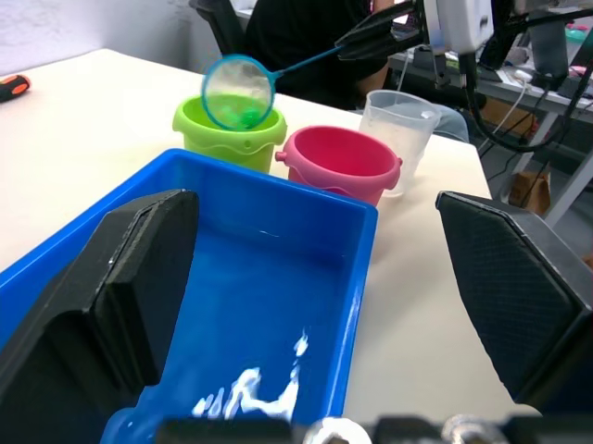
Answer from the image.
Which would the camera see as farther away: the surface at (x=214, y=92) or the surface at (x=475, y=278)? surface at (x=214, y=92)
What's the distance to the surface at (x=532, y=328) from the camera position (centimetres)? 6.2
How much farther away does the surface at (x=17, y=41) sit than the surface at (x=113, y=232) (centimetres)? 54.9
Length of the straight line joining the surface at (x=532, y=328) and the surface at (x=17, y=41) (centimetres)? 81.9
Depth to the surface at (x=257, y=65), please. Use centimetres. 36.5
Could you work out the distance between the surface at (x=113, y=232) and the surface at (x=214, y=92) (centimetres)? 33.2
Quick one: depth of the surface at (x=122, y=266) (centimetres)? 5.9
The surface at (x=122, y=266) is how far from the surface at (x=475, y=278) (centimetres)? 7.1
